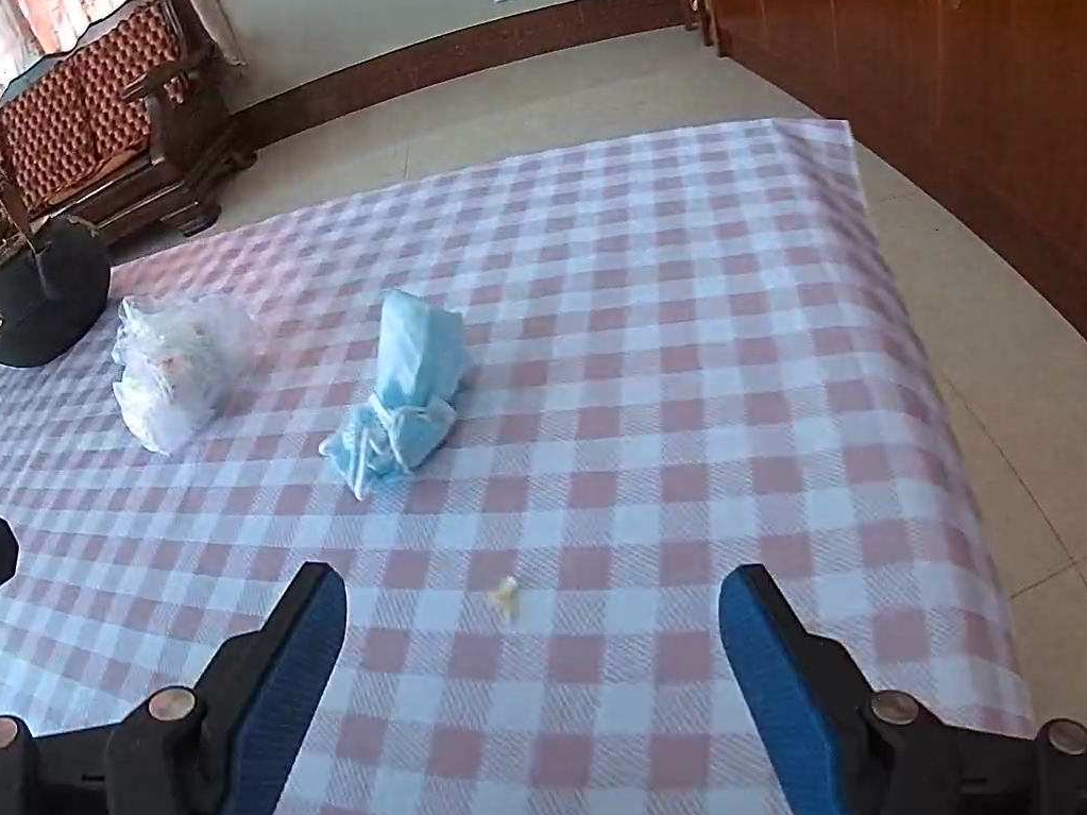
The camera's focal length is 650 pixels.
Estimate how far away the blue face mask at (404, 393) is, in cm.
22.7
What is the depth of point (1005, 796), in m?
0.055
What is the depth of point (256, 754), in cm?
7.0
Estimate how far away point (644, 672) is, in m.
0.157
